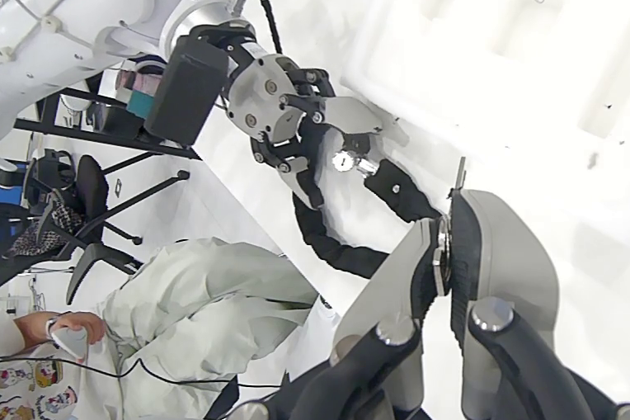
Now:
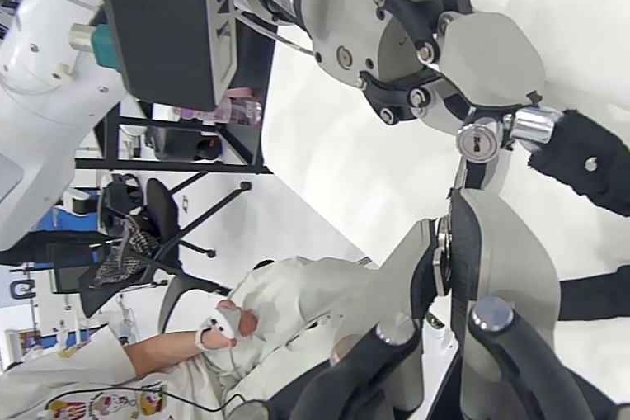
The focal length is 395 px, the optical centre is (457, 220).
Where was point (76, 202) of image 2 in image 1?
[1, 173]
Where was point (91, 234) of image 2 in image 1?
[13, 208]
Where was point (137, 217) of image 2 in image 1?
[64, 193]
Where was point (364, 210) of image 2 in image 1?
[257, 188]
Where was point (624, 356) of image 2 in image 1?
hidden
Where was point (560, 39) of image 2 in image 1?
[382, 70]
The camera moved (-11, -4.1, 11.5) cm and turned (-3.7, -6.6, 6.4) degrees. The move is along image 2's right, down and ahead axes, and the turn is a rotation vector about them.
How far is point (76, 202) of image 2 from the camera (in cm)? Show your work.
Match in image 1: (1, 173)
Lens distortion: too large to triangulate
Estimated depth ≈ 327.7 cm
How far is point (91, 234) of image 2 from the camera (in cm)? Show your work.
Match in image 1: (13, 208)
Lens distortion: too large to triangulate
Estimated depth ≈ 284.5 cm
